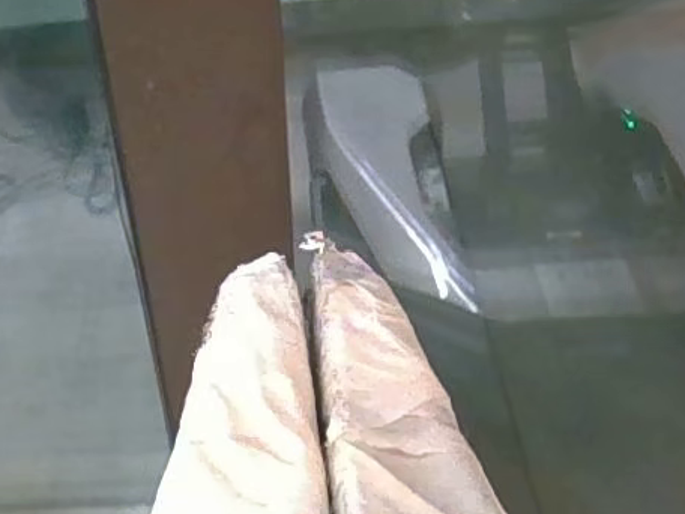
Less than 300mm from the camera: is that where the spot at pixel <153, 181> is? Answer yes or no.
No
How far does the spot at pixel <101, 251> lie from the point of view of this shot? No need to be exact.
Around 576mm
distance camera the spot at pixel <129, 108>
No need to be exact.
Around 399mm
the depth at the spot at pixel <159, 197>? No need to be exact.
Around 431mm
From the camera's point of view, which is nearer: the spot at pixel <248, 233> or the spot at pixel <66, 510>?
The spot at pixel <248, 233>
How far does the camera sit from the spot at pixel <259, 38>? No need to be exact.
Around 386mm
